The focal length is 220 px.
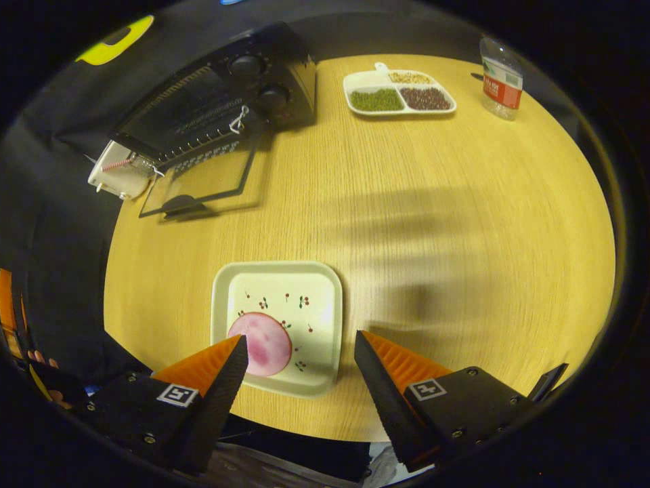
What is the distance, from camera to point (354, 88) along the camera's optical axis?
0.866 ft

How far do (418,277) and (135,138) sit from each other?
0.453 metres

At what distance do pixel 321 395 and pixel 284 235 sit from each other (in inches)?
6.95

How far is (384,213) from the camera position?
0.656 ft

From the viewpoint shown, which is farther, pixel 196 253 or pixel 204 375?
pixel 196 253

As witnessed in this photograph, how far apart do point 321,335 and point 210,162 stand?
272mm

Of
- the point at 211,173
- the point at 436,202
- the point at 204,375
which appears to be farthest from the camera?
the point at 211,173

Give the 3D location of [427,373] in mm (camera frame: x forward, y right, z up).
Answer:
(84, 57, -74)

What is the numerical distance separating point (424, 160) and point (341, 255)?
0.491ft

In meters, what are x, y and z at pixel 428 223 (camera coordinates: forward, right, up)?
(0.186, 0.097, 0.022)

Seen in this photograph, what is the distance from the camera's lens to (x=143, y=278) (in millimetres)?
269

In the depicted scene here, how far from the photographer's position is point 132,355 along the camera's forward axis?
9.11 inches

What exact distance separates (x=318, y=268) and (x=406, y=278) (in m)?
0.077

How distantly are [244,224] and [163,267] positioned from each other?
0.535 ft

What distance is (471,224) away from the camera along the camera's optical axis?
0.172m

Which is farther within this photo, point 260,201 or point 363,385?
point 260,201

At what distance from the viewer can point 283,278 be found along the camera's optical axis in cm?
19.3

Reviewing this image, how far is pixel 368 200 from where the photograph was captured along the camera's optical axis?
0.209m

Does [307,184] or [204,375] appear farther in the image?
[307,184]

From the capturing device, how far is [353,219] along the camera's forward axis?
20.7 cm

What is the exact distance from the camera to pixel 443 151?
20.4cm

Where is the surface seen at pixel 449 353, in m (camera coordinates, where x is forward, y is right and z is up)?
(0.142, 0.112, -0.104)

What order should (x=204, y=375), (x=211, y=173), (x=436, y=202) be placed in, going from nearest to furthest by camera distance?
1. (x=204, y=375)
2. (x=436, y=202)
3. (x=211, y=173)
